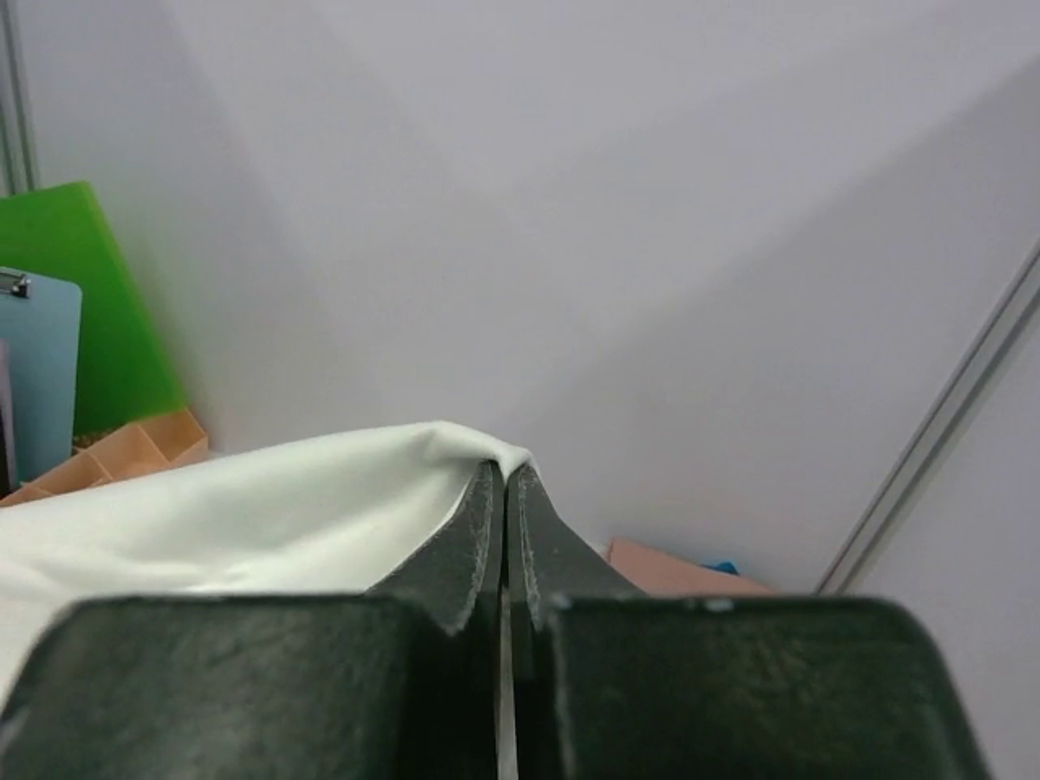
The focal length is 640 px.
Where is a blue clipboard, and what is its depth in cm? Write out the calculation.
Position in the image: (41, 307)
Endpoints: (40, 277), (40, 475)
Size in pixels = 475 - 277 = 198 px
Physical size ≈ 24.1 cm
Depth = focal length * physical size / size in pixels = 640 * 24.1 / 198 = 77.9 cm
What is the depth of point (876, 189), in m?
0.61
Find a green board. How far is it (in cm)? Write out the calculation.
Position in the image: (56, 234)
Endpoints: (32, 192), (132, 419)
Size in pixels = sqrt((132 - 32)^2 + (419 - 192)^2) = 248 px
Physical size ≈ 31.1 cm
Depth = focal length * physical size / size in pixels = 640 * 31.1 / 248 = 80.3 cm
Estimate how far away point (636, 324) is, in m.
0.73
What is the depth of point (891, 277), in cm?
63.4
